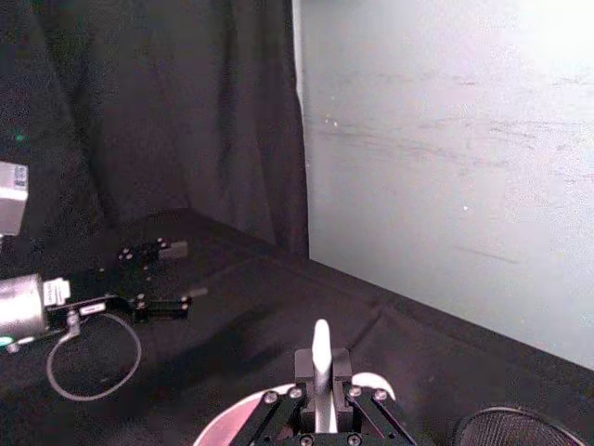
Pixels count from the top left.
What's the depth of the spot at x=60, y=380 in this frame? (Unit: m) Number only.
0.43
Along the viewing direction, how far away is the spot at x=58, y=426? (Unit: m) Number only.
0.38
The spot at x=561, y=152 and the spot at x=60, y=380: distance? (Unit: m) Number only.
0.80
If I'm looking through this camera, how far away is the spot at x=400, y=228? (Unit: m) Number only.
0.85
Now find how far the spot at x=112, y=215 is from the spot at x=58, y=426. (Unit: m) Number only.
0.52
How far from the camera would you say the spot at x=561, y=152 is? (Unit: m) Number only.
0.60
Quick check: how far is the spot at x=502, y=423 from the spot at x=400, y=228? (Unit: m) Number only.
0.61
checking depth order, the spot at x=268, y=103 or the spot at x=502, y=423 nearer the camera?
spot at x=502, y=423
